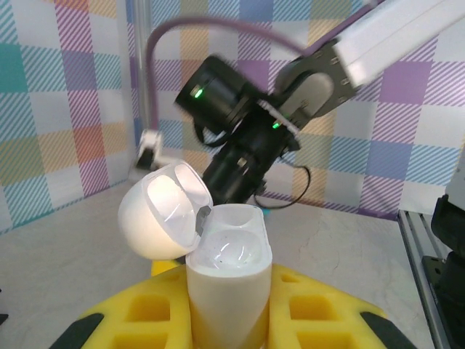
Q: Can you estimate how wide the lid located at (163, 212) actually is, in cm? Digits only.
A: 2.1
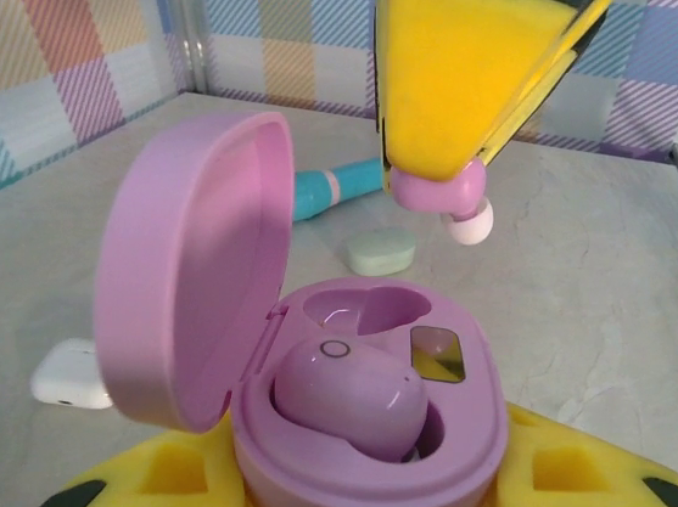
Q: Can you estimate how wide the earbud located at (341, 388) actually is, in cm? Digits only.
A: 1.3
